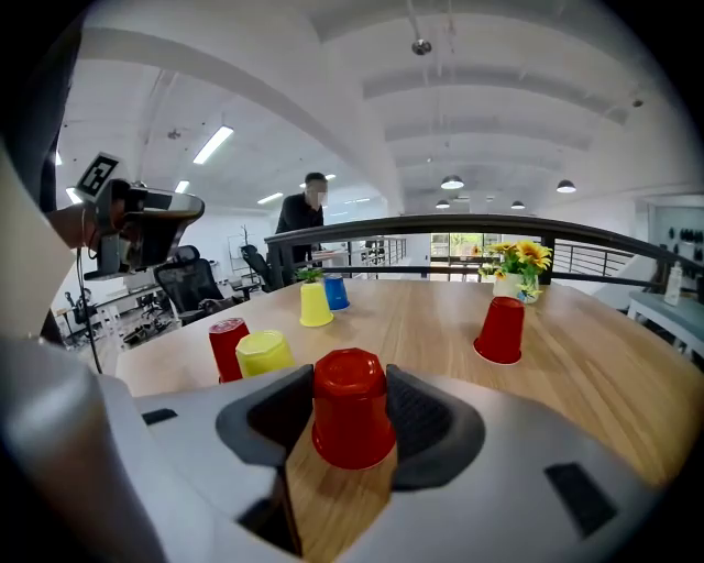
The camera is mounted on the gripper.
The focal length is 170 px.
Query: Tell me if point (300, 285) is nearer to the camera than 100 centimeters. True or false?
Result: true
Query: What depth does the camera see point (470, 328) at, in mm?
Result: 264 millimeters
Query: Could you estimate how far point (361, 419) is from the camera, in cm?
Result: 7.7 centimeters
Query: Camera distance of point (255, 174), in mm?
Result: 4182 millimeters
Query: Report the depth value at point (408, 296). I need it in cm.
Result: 46.3 centimeters
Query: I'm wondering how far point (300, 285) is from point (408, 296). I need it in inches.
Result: 18.3 inches
